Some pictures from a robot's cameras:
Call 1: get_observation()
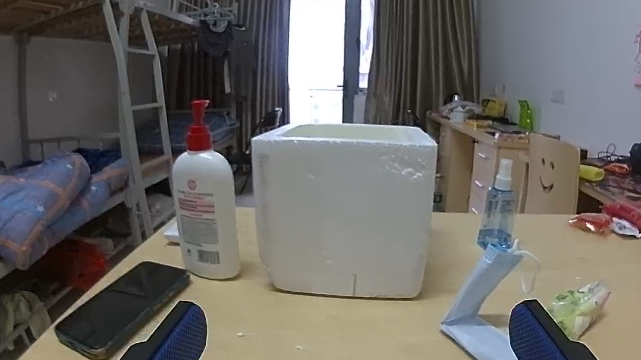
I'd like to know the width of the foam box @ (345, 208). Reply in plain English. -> Approximately 167 millimetres.
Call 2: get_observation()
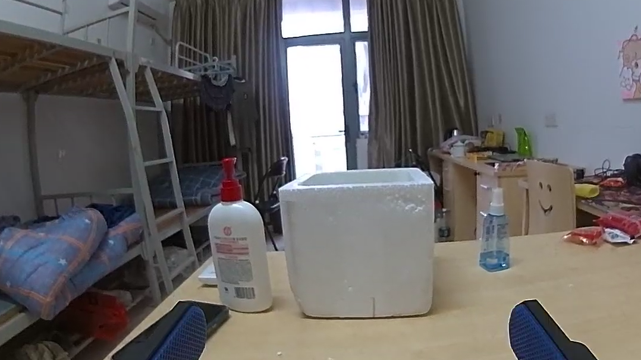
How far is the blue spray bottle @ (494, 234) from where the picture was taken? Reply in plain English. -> It's about 523 millimetres away.
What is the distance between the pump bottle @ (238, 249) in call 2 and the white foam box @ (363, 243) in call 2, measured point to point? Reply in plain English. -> Around 151 millimetres.
